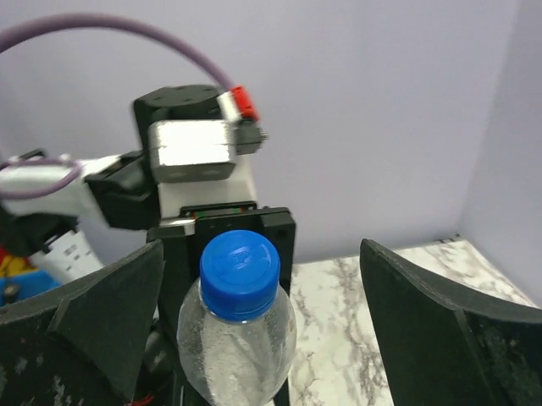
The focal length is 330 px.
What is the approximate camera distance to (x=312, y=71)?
0.639 m

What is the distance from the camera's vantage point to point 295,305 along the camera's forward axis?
2.430ft

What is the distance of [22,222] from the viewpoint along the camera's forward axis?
41.9 cm

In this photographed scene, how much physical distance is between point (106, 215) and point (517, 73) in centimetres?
80.4

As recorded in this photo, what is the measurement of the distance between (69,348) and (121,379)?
3.4cm

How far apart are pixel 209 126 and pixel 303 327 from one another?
60.9 centimetres

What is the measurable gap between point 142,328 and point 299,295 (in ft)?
2.194

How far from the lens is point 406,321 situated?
0.313 ft

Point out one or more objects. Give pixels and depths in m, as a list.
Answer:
- cap (239,272): 0.117 m

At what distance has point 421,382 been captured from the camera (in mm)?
87

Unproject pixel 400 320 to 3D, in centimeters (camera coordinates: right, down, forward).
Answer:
(3.9, 3.5, 10.1)

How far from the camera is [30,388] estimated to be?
0.069m

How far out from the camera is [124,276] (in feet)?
0.359

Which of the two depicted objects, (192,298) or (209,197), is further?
(209,197)

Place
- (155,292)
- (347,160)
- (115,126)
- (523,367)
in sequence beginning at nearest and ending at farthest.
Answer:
(523,367) < (155,292) < (115,126) < (347,160)

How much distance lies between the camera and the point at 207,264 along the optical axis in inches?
4.71

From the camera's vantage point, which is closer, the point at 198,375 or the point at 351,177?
the point at 198,375

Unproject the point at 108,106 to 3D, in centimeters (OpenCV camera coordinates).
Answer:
(-30.9, -18.5, 61.8)
